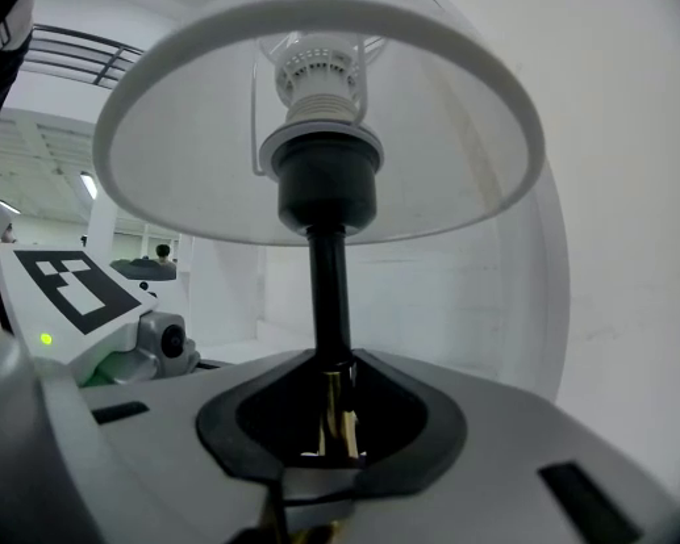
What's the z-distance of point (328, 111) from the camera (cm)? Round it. Point (328, 111) sits about 9 centimeters away.
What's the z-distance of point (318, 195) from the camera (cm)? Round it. Point (318, 195) sits about 9 centimeters away.
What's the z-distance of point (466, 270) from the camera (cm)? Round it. Point (466, 270) sits about 32 centimeters away.
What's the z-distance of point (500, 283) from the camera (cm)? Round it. Point (500, 283) sits about 28 centimeters away.
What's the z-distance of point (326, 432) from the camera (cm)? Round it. Point (326, 432) sits about 10 centimeters away.
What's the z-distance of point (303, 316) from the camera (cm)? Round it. Point (303, 316) sits about 56 centimeters away.
